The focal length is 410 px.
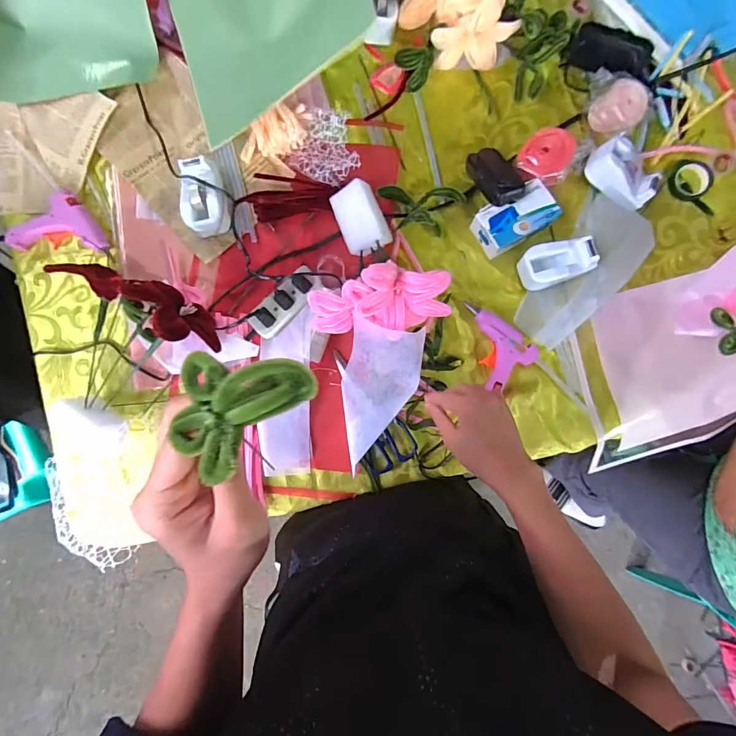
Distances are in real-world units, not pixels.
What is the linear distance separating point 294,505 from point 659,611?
133.5 cm

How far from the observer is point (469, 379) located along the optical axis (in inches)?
23.22

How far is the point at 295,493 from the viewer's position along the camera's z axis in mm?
557

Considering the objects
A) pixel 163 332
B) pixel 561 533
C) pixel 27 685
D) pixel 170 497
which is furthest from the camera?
pixel 27 685

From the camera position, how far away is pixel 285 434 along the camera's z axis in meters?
0.55

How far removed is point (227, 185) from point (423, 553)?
546 mm

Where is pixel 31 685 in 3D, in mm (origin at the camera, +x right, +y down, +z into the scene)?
(-991, 935, 1205)

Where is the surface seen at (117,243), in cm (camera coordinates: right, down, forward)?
(-35.7, -17.7, 58.2)

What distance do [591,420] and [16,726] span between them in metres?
1.77

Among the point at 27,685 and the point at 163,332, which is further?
the point at 27,685

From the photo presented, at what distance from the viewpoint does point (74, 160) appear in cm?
57.3

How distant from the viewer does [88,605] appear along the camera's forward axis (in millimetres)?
1238

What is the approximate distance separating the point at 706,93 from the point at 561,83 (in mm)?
203

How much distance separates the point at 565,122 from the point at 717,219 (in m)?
0.27

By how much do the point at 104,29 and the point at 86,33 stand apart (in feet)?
0.09

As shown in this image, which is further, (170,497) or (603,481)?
(603,481)

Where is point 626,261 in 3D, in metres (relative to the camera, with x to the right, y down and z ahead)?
(0.368, -0.152, 0.584)

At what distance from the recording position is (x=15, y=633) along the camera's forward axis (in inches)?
48.27

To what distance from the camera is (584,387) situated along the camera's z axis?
57.7cm

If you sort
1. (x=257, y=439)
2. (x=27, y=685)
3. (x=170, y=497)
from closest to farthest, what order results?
(x=170, y=497) → (x=257, y=439) → (x=27, y=685)

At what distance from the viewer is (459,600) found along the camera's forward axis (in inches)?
12.21

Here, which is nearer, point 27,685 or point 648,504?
point 648,504

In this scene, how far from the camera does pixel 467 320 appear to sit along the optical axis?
0.60 m
